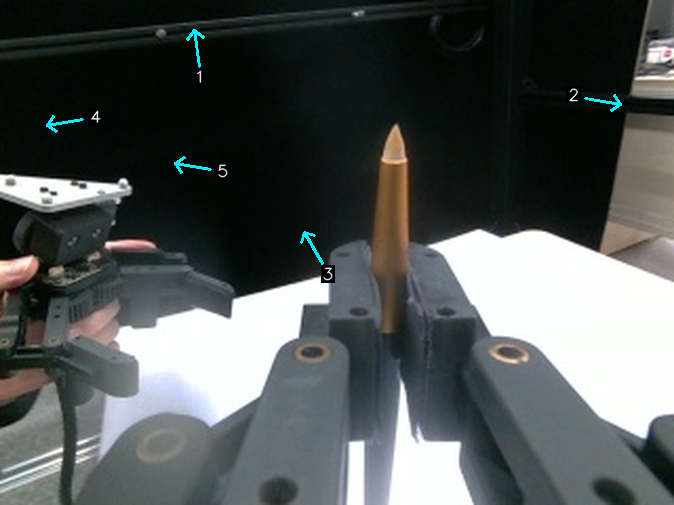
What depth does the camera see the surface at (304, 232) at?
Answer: It's 144.9 centimetres away.
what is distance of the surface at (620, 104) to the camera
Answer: Looks like 113.9 centimetres.
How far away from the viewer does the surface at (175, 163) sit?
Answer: About 123.8 centimetres.
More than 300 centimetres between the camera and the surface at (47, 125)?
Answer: No
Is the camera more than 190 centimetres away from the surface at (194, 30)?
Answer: No
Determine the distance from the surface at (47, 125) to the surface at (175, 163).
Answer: 30.3 centimetres or so.
